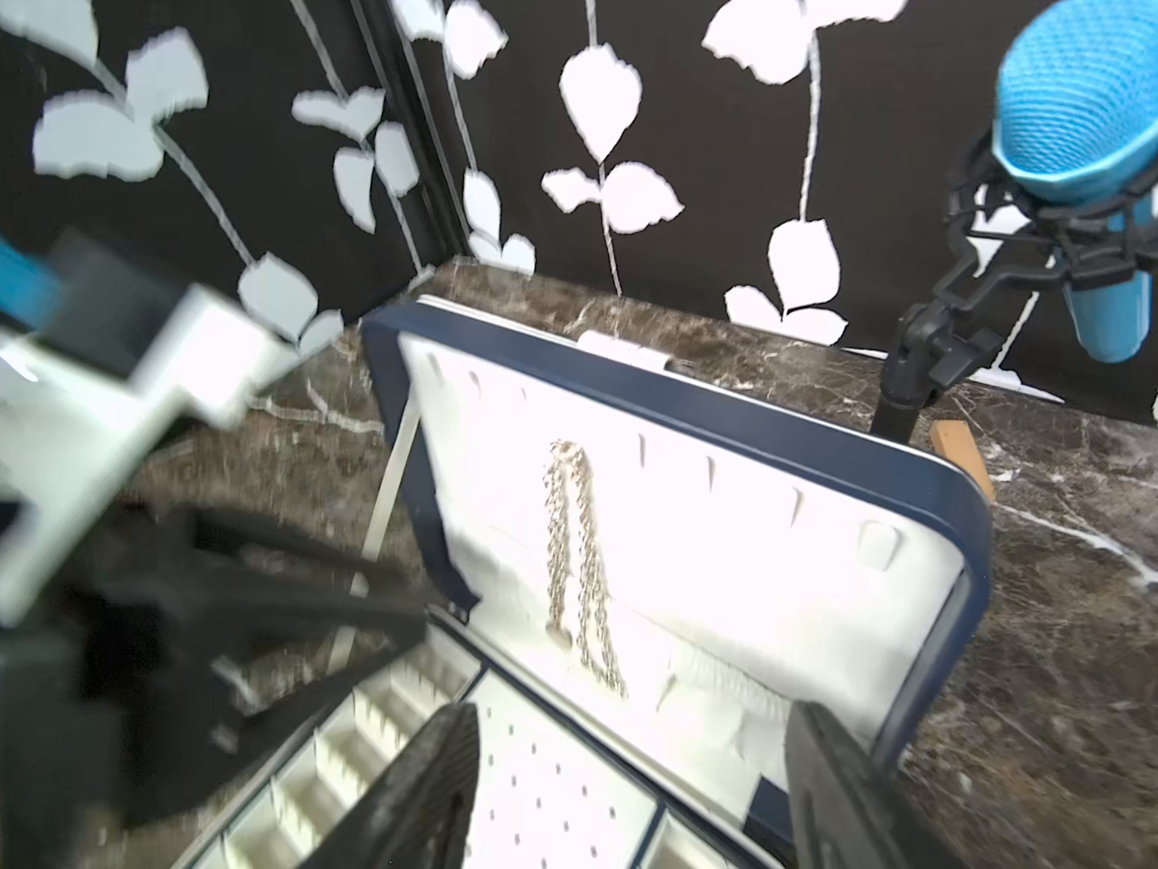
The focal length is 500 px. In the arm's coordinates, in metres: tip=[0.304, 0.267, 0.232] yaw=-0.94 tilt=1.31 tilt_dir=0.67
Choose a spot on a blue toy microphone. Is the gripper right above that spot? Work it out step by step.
Blue toy microphone: at (1094, 75)
Where the gripper would land: below the picture
Offset right in the picture ~ 0.148 m
Offset up in the picture ~ 0.143 m
Picture right, in the arm's axes = (cos(yaw), sin(yaw)) = (cos(-0.94), sin(-0.94)) = (0.590, -0.808)
Picture up, in the arm's axes = (-sin(yaw), cos(yaw)) = (0.808, 0.590)
Move = offset right * picture right + offset up * picture up = 0.148 * (0.590, -0.808) + 0.143 * (0.808, 0.590) = (0.203, -0.035) m
New position = tip + move = (0.304, 0.267) + (0.203, -0.035) = (0.507, 0.232) m
Length of the move = sqrt(0.203**2 + (-0.035)**2) = 0.206 m
Lined up (within 0.02 m)? 0.206 >= 0.02, so no
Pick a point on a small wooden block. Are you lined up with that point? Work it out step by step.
Small wooden block: at (951, 434)
Where the gripper would land: below the picture
Offset right in the picture ~ 0.235 m
Offset up in the picture ~ 0.267 m
Picture right, in the arm's axes = (cos(yaw), sin(yaw)) = (cos(-0.94), sin(-0.94)) = (0.590, -0.808)
Picture up, in the arm's axes = (-sin(yaw), cos(yaw)) = (0.808, 0.590)
Move = offset right * picture right + offset up * picture up = 0.235 * (0.590, -0.808) + 0.267 * (0.808, 0.590) = (0.354, -0.032) m
New position = tip + move = (0.304, 0.267) + (0.354, -0.032) = (0.658, 0.235) m
Length of the move = sqrt(0.354**2 + (-0.032)**2) = 0.355 m
Lined up (within 0.02 m)? 0.355 >= 0.02, so no
